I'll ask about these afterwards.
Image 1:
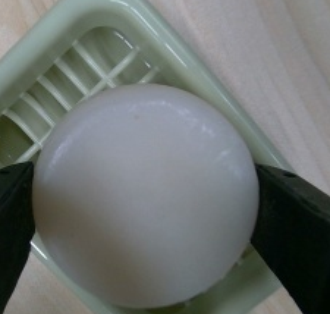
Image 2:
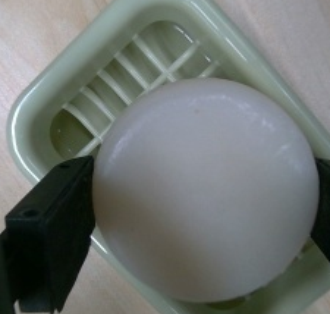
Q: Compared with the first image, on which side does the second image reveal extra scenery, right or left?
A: Left
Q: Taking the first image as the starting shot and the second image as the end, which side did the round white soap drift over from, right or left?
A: Left
